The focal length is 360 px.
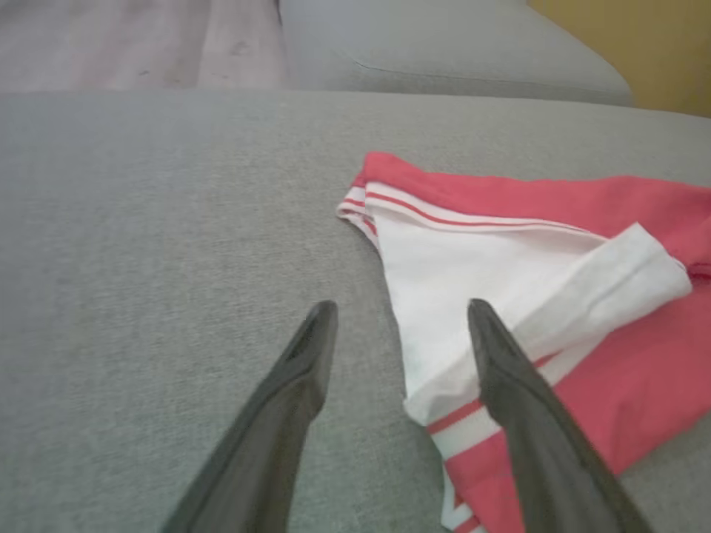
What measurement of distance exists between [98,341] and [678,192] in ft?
1.05

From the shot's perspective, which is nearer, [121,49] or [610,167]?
[610,167]

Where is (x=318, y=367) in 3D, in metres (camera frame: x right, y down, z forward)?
(-0.009, 0.024, 0.085)

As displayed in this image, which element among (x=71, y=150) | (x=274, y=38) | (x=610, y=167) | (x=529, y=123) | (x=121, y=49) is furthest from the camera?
(x=274, y=38)

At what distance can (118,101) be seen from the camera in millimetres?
277

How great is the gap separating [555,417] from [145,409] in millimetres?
132

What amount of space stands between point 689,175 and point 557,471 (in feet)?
1.18

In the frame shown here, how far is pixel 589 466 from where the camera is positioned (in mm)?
54

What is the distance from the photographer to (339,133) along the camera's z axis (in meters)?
0.26

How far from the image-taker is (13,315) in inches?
5.99

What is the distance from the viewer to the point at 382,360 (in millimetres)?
148

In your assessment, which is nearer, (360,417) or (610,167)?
(360,417)

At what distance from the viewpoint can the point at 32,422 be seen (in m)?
0.13

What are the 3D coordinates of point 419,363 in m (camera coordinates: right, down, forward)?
(0.024, 0.037, 0.135)

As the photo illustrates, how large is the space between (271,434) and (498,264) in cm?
12.7

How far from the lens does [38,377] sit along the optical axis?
137 millimetres

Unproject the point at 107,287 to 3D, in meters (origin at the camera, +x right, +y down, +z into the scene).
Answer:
(-0.104, 0.009, 0.163)

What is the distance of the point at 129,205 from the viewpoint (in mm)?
196

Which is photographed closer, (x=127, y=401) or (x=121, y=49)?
(x=127, y=401)

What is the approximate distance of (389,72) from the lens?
1.595 ft

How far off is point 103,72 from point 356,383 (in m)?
1.34

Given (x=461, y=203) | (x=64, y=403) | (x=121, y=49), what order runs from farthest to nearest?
(x=121, y=49) > (x=461, y=203) > (x=64, y=403)

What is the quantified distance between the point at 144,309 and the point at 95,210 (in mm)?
72
